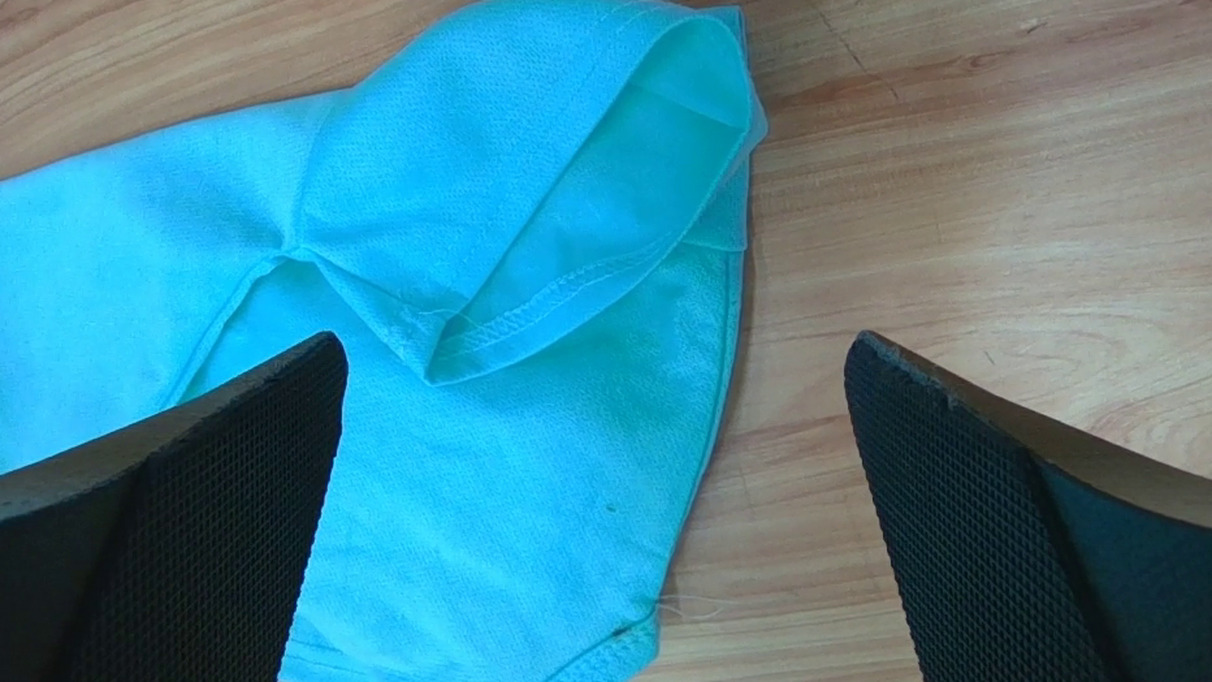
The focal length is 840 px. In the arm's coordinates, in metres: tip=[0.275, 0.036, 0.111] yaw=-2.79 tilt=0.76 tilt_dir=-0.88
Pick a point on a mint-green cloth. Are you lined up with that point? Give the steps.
Mint-green cloth: at (477, 212)
Spot straight below the gripper: (703, 250)
Offset right in the picture ≈ -0.055 m
Offset up in the picture ≈ 0.012 m
Picture right, in the arm's axes = (cos(yaw), sin(yaw)) = (cos(-2.79), sin(-2.79)) = (-0.939, -0.344)
Picture up, in the arm's axes = (-sin(yaw), cos(yaw)) = (0.344, -0.939)
Move = offset right × picture right + offset up × picture up = -0.055 × (-0.939, -0.344) + 0.012 × (0.344, -0.939) = (0.056, 0.008) m
Goal = tip + move = (0.275, 0.036) + (0.056, 0.008) = (0.331, 0.044) m
Distance to move = √(0.056² + 0.008²) = 0.057 m
Lined up (within 0.02 m)? 0.057 ≥ 0.02, so no
